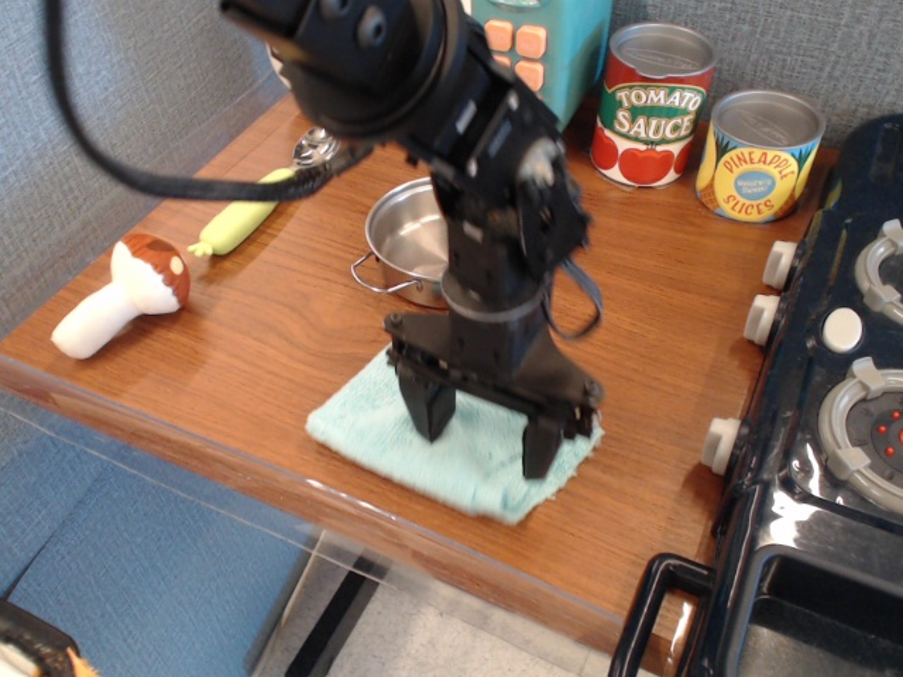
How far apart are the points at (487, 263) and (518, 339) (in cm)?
4.6
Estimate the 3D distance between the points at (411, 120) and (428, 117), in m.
0.005
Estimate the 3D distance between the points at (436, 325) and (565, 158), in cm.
12.0
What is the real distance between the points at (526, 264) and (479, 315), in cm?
2.9
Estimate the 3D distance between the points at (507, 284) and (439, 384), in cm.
9.3
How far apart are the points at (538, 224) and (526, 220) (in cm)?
0.9
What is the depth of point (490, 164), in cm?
24.8
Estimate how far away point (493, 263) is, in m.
0.31
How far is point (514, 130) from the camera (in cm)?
24.8
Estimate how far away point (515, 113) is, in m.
0.24
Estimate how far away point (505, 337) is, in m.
0.34
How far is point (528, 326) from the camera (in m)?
0.35
